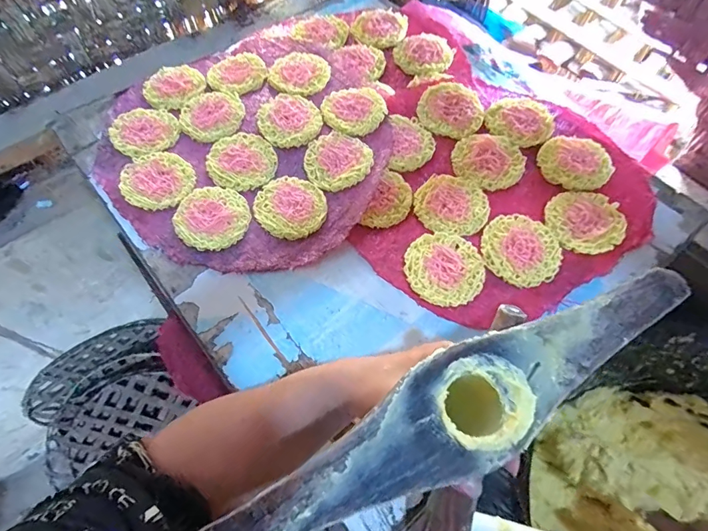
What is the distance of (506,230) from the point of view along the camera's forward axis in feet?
1.53

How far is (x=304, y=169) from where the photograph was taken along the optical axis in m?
0.49

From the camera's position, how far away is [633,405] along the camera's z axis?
0.59 metres

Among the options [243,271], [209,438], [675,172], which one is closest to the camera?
[209,438]

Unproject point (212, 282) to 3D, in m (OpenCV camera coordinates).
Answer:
(-0.145, 0.017, 0.426)

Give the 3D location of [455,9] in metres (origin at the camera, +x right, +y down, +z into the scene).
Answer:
(0.199, -0.509, 0.871)

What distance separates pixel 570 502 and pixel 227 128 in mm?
615

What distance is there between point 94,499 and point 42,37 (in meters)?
0.73

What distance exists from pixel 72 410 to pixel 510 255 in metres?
1.12

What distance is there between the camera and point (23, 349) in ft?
2.81

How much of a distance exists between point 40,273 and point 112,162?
42.1cm

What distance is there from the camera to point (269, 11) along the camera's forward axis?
79.1 centimetres

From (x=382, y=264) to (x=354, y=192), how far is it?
0.295ft

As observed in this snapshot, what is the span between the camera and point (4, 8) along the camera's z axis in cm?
59.4

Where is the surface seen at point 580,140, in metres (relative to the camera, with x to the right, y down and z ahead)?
(0.272, -0.152, 0.542)

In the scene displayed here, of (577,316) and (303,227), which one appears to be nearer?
(577,316)

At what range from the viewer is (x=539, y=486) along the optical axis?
21.40 inches

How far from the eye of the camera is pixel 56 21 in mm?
655

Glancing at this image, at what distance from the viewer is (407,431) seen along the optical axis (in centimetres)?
22.3

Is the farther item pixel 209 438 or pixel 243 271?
pixel 243 271

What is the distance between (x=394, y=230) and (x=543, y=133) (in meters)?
0.23

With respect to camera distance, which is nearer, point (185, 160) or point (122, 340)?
point (185, 160)

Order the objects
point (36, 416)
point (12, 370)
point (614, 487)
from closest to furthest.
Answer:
point (614, 487), point (12, 370), point (36, 416)
